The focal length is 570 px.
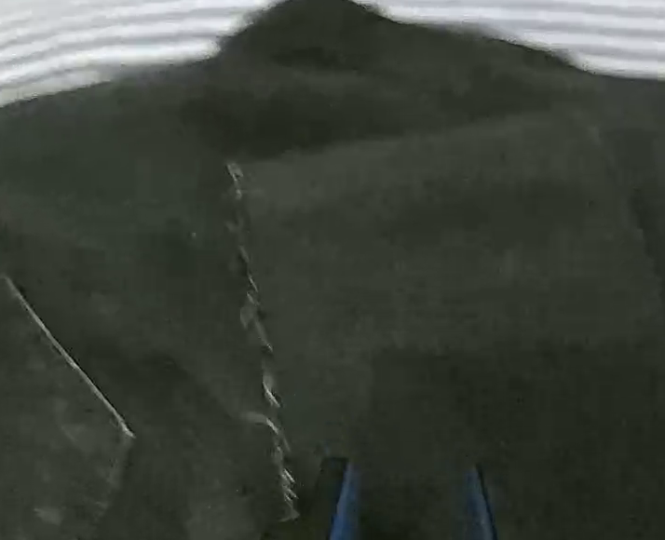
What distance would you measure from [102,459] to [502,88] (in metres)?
0.170

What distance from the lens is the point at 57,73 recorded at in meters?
0.206

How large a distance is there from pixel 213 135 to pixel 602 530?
15.8cm

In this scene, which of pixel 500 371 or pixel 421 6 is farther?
pixel 421 6

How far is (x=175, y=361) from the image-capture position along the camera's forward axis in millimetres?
137

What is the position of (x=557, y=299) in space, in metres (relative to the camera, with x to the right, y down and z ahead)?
(0.062, 0.007, 0.149)

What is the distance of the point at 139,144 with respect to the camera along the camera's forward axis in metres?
0.169

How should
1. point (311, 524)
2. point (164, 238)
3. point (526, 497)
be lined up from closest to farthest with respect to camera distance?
point (311, 524) < point (526, 497) < point (164, 238)

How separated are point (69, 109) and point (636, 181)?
194 millimetres

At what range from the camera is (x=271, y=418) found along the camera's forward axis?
5.20 inches

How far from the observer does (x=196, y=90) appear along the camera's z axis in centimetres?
18.0

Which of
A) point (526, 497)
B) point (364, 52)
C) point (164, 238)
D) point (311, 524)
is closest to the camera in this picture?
point (311, 524)

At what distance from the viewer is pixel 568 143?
0.580ft

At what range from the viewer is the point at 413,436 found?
5.19 inches

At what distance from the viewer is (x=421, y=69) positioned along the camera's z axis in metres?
0.189

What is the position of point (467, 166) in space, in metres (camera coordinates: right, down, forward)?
(0.041, -0.032, 0.170)

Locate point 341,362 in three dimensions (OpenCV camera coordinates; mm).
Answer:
(2, 23, 139)

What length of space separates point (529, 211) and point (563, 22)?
118 mm

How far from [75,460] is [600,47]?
243 mm

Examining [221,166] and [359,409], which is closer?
[359,409]

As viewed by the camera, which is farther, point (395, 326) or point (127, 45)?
point (127, 45)

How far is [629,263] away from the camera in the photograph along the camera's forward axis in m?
0.155

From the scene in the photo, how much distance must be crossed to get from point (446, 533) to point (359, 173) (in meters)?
0.102
